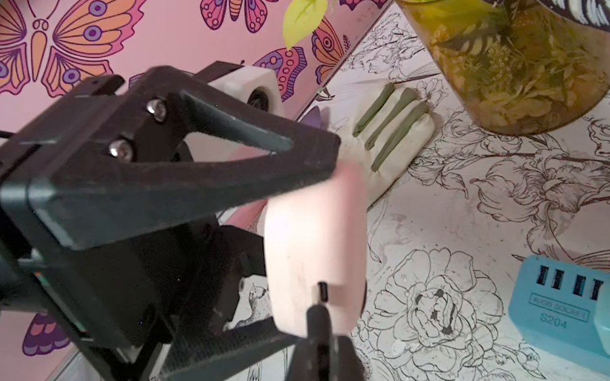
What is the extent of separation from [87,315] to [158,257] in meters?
0.030

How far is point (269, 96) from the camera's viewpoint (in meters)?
0.227

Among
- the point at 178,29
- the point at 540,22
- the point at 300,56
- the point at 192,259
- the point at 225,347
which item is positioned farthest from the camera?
the point at 300,56

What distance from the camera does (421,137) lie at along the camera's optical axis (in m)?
0.443

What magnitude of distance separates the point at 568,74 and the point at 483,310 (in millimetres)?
195

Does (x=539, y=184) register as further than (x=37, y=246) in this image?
Yes

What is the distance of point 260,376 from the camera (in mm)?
426

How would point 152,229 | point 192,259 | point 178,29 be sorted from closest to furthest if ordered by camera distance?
1. point 152,229
2. point 192,259
3. point 178,29

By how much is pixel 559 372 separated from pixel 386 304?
0.453 feet

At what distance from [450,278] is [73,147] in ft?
1.017

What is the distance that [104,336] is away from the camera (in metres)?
0.149

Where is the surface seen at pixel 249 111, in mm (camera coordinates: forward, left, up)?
(138, 19, 26)

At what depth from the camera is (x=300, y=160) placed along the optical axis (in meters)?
0.120

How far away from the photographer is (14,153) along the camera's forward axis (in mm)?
122

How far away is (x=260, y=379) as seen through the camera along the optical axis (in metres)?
0.424

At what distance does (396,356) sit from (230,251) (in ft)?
0.706

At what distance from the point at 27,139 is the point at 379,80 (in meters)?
0.498

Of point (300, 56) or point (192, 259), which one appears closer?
point (192, 259)

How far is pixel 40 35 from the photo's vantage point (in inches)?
20.61

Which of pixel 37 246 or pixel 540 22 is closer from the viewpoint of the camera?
pixel 37 246

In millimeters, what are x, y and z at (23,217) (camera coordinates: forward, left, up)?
(113, 74, -6)

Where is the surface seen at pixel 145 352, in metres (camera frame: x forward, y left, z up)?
(0.172, 0.062, -0.058)

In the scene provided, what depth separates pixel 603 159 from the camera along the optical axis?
0.319m
